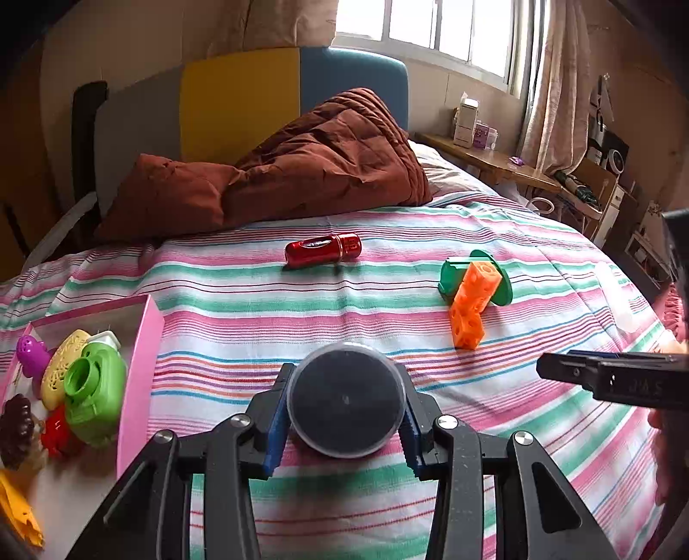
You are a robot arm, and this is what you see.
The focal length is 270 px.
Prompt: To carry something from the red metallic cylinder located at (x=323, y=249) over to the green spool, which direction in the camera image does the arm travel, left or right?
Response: Right.

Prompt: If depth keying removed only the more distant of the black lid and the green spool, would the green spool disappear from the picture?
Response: Yes.

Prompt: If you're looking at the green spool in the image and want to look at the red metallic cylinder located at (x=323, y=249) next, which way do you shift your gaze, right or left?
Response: Left.

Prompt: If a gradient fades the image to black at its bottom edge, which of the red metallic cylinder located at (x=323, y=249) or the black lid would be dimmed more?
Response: The black lid.

